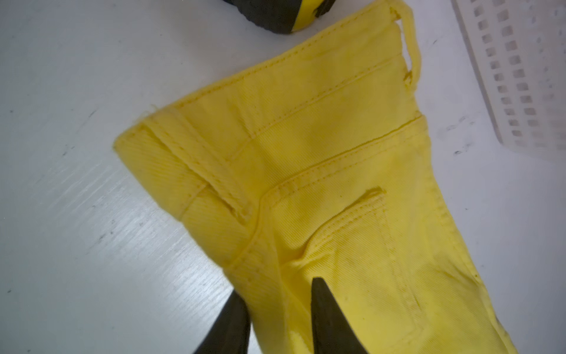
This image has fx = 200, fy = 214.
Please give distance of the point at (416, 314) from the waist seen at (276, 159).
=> 179 mm
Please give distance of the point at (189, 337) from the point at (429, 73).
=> 278 mm
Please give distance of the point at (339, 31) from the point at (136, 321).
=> 238 mm
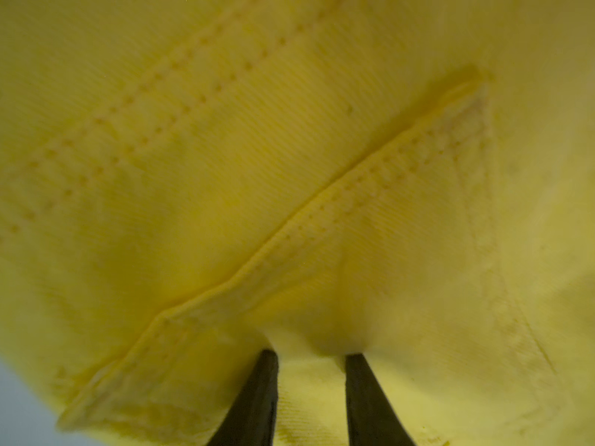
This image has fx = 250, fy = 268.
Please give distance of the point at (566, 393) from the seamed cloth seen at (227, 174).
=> 156 mm
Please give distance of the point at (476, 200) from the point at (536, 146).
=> 21 mm
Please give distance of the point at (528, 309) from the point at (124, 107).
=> 140 mm
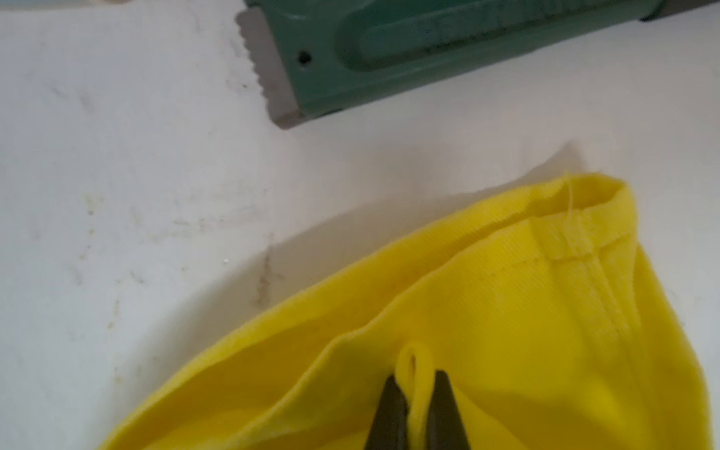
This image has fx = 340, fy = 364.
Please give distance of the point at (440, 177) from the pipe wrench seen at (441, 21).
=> 42 mm
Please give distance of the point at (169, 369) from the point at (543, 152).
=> 134 mm
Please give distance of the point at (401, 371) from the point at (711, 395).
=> 110 mm
